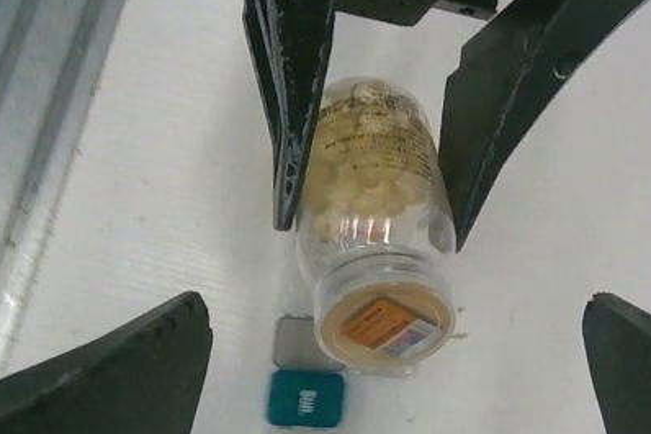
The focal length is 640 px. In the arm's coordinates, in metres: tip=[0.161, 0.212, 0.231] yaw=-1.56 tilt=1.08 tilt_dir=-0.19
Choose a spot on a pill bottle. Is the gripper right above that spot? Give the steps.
Pill bottle: at (375, 223)
Where the gripper would land: (370, 311)
Error right in the picture ≈ 0.003 m
Error up in the picture ≈ 0.025 m
Picture right, in the arm's axes = (cos(yaw), sin(yaw)) = (cos(-1.56), sin(-1.56)) = (0.011, -1.000)
Picture up, in the arm's axes = (-sin(yaw), cos(yaw)) = (1.000, 0.011)
Move = error right * picture right + error up * picture up = 0.003 * (0.011, -1.000) + 0.025 * (1.000, 0.011) = (0.025, -0.003) m
Target = tip + move = (0.161, 0.212) + (0.025, -0.003) = (0.186, 0.209) m
Distance to move = sqrt(0.025^2 + (-0.003)^2) = 0.025 m
Lined up (within 0.02 m)? 0.025 >= 0.02, so no
